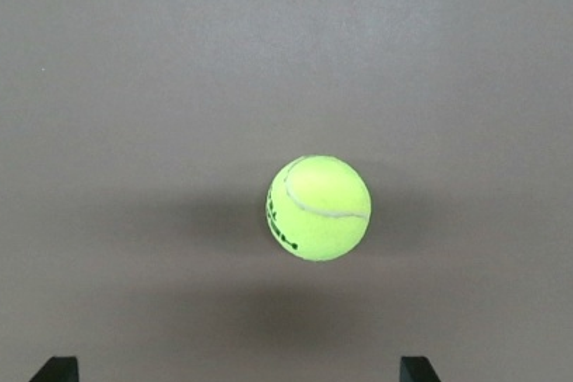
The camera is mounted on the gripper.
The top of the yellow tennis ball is 6 centimetres above the table.
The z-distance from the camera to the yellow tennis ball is 32 centimetres.
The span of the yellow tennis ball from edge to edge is 6 centimetres.
